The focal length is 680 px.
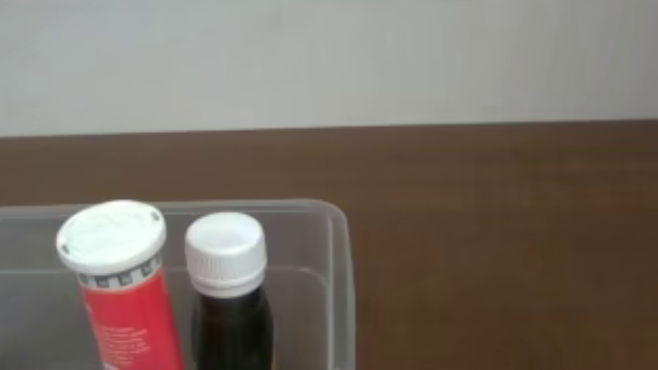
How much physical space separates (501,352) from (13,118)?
521 mm

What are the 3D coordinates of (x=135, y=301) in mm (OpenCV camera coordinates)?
(-62, 37, 213)

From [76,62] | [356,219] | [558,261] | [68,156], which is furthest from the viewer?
[76,62]

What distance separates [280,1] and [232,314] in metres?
0.399

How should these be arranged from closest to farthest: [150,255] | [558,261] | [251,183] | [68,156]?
1. [150,255]
2. [558,261]
3. [251,183]
4. [68,156]

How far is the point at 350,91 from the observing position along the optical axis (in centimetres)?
62.9

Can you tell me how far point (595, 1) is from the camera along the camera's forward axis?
0.587 metres

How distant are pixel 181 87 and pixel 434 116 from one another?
0.770 feet

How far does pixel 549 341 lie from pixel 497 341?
0.026 meters

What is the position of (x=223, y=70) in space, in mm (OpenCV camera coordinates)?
(-98, -105, 624)

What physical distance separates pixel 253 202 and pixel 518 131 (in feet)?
1.167

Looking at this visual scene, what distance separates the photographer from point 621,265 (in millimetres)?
425

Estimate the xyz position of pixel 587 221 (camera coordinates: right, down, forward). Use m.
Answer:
(0.167, 0.025, 0.469)

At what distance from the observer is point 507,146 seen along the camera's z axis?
57.5 centimetres

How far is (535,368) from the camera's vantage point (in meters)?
0.350

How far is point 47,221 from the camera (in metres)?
0.317

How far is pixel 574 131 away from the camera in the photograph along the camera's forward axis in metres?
0.597

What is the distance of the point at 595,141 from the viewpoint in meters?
0.579

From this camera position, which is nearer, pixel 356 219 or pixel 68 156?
pixel 356 219

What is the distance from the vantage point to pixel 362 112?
0.638m

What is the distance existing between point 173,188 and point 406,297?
0.723ft

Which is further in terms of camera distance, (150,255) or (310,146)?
(310,146)

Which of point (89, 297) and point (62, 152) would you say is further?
point (62, 152)
